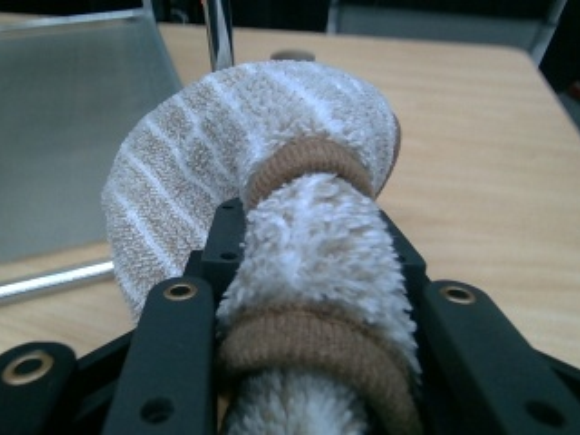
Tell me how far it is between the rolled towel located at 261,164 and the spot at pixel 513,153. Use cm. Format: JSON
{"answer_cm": 26.5}

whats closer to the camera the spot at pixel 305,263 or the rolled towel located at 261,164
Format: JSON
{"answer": "spot at pixel 305,263"}

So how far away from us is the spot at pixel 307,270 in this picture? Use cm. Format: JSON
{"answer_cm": 6.8}

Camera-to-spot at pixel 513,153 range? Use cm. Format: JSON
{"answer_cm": 29.7}

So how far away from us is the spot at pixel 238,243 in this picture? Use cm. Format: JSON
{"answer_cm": 9.2}

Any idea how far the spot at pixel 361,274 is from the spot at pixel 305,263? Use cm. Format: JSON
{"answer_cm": 1.0}

